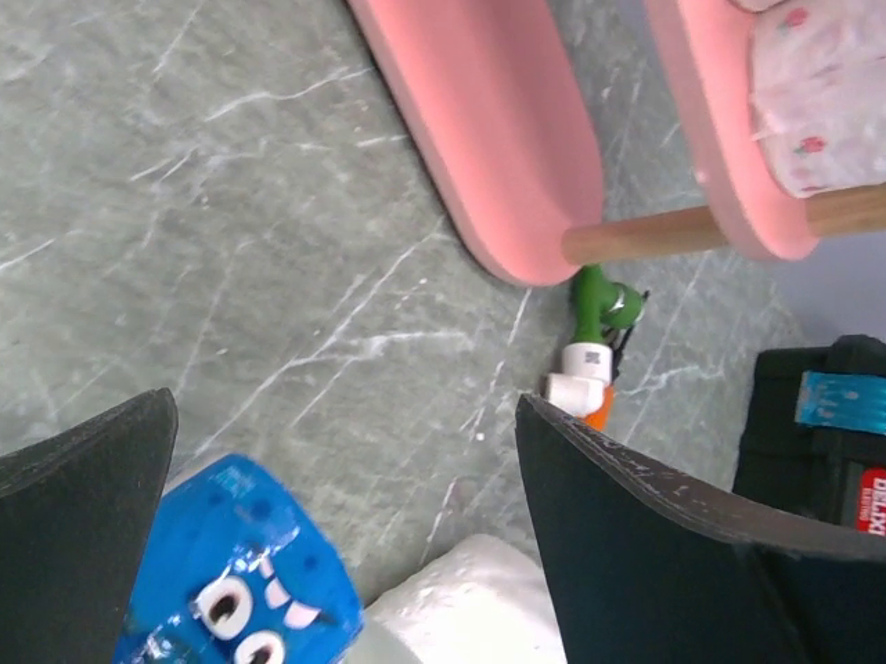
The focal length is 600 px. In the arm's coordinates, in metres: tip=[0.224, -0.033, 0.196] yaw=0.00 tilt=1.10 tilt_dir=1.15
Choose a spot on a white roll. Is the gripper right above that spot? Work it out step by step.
White roll: pixel (852, 56)
Where the gripper would land: (118, 386)
Error right in the image ≈ 0.232 m
Error up in the image ≈ 0.148 m
Image right, in the arm's axes = (cos(yaw), sin(yaw)) = (cos(0.00), sin(0.00)) = (1.000, 0.000)
Image up, in the arm's axes = (-sin(yaw), cos(yaw)) = (0.000, 1.000)
Move = error right × image right + error up × image up = 0.232 × (1.000, 0.000) + 0.148 × (0.000, 1.000) = (0.232, 0.148) m
Target = tip + move = (0.224, -0.033) + (0.232, 0.148) = (0.456, 0.115) m
Length of the move = √(0.232² + 0.148²) = 0.275 m
Lined up (within 0.02 m)? 0.275 ≥ 0.02, so no
